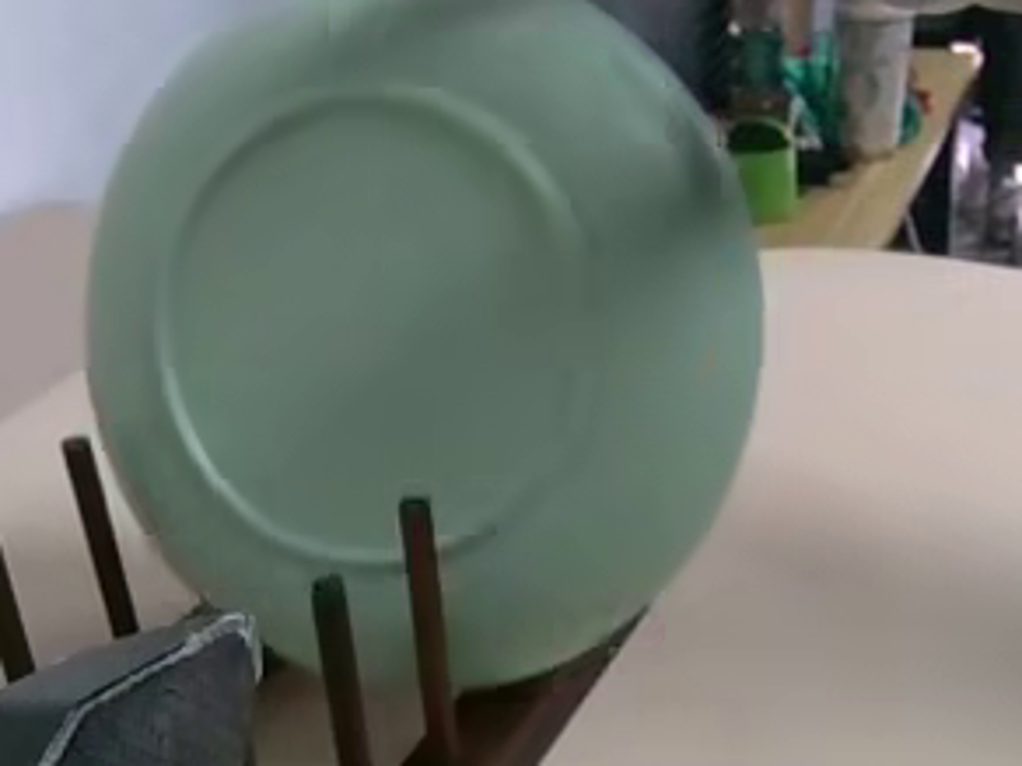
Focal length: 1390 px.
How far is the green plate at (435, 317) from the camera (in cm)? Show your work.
True size ≈ 16.5 cm
Opposite edges: (91, 291), (761, 343)
Size in pixels = sqrt((761 - 91)^2 + (343 - 291)^2) = 672 px
Depth = focal length * true size / size in pixels = 1390 * 16.5 / 672 = 34.1 cm
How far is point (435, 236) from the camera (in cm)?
32.4
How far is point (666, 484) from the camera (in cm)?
34.3
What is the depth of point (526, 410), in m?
0.331
